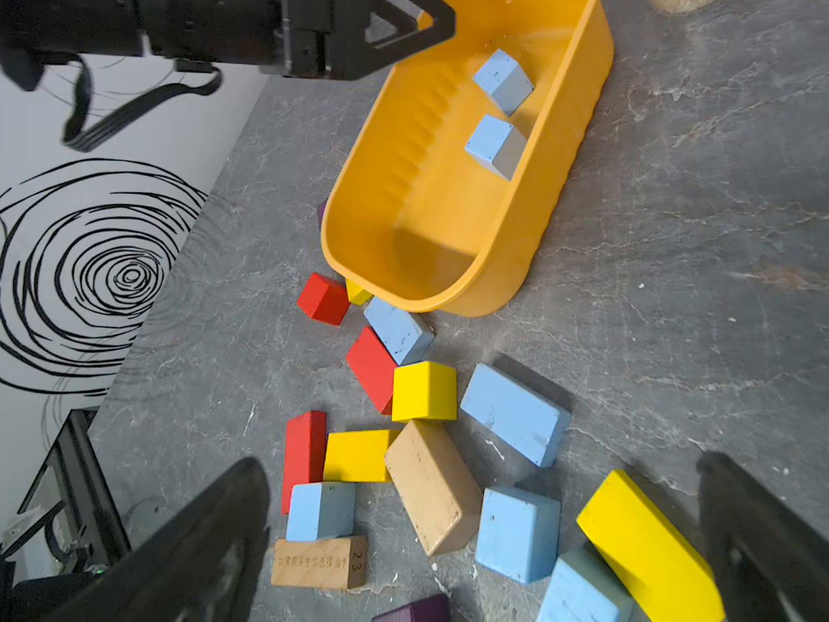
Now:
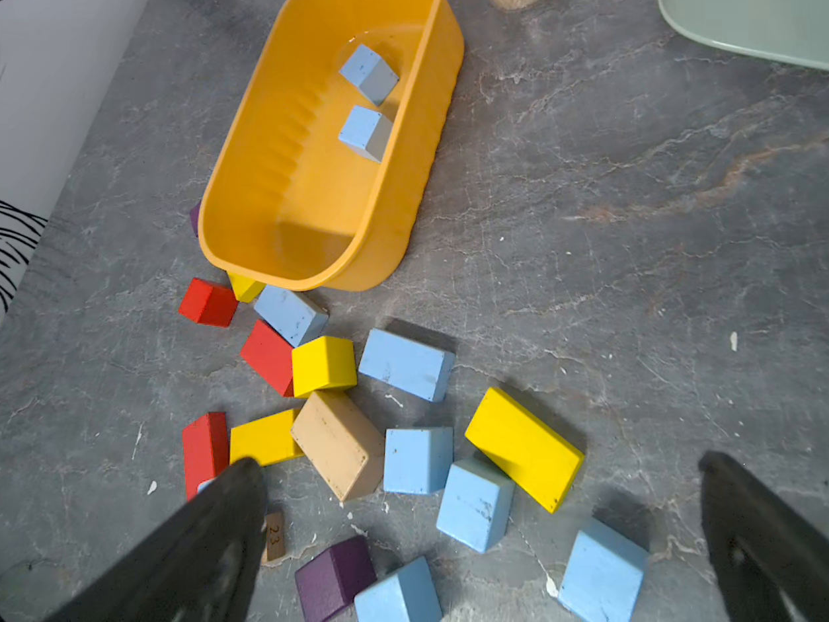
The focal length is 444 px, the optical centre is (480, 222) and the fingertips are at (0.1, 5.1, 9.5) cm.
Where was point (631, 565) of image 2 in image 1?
out of view
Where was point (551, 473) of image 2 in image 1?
[686, 608]
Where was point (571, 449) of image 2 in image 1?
[715, 583]
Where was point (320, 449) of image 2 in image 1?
[412, 486]
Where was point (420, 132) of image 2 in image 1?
[556, 149]
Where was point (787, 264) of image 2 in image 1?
out of view
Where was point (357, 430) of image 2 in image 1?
[453, 476]
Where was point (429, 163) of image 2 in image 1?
[560, 185]
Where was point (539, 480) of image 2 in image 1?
[668, 611]
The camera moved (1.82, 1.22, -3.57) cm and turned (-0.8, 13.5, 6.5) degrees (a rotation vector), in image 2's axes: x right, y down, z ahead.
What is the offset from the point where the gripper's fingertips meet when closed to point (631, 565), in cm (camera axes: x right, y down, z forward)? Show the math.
Same point in image 1: out of view, so can't triangulate
Depth by eye ≈ 19.5 cm
Right of the camera ≈ 6.7 cm
Down from the camera ≈ 14.1 cm
Offset = (right, down, depth) - fingertips = (6.7, 14.1, 19.5) - (0.1, 5.1, 9.5) = (6.6, 9.0, 10.0) cm
Between the fingers? no
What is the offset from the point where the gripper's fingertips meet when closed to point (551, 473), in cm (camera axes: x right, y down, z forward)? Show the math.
Same point in image 1: (686, 608)
Lens distortion: small
Without the rotation = (686, 608) rotated by (0.8, -13.5, -6.5) degrees = (605, 548)
Disparity in y = 548 - 473 = 75 px
Pixels from centre = 548 - 222 = 326 px
Depth = (focal length × move down - pixels from centre × move ahead) / disparity = (444 × 1.22 - 326 × (-3.57)) / 75 = (541.68 - (-1163.82)) / 75 = 1705.5 / 75 = 22.7 cm
Right of the camera ≈ 3.6 cm
Down from the camera ≈ 12.0 cm
Offset = (right, down, depth) - fingertips = (3.6, 12.0, 22.7) - (0.1, 5.1, 9.5) = (3.5, 6.9, 13.2) cm
Between the fingers? no
